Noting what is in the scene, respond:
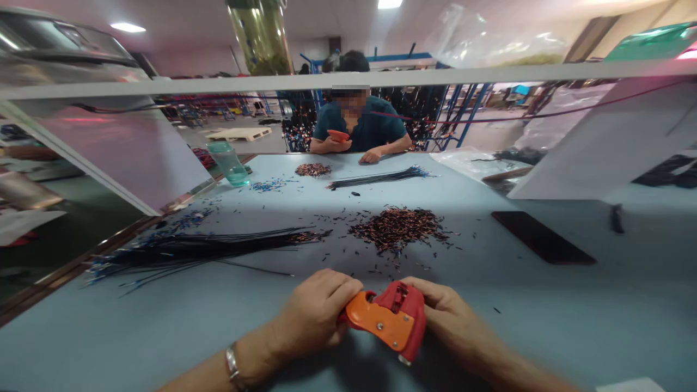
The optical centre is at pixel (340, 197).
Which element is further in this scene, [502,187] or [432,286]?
[502,187]

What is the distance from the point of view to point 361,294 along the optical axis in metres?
0.204

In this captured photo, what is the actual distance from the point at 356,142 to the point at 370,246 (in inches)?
29.17

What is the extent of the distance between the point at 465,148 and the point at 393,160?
1.209 ft

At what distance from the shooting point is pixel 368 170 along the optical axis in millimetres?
690

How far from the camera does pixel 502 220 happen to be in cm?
41.1

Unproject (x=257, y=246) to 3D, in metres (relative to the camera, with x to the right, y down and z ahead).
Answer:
(-0.174, 0.136, 0.362)

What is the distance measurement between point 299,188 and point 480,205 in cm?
53.6

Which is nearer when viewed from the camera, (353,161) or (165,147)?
(165,147)

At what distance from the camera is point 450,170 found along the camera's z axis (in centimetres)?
65.8

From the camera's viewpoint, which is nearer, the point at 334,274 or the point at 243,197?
the point at 334,274

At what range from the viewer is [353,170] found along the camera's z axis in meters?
0.697

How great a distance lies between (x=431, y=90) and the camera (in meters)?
1.675

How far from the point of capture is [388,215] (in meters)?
0.437

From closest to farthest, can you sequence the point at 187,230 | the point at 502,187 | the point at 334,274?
the point at 334,274
the point at 187,230
the point at 502,187

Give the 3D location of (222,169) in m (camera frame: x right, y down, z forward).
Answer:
(-0.387, -0.120, 0.561)

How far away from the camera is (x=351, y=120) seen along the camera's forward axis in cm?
82.1

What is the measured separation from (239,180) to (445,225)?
0.680 meters

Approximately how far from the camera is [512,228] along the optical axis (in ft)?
1.270

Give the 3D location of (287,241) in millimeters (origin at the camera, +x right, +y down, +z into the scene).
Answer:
(-114, 124, 368)

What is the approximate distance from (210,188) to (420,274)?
0.711 meters

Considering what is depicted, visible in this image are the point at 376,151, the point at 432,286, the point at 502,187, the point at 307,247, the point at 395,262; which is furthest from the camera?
the point at 376,151

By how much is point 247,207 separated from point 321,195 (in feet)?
0.707
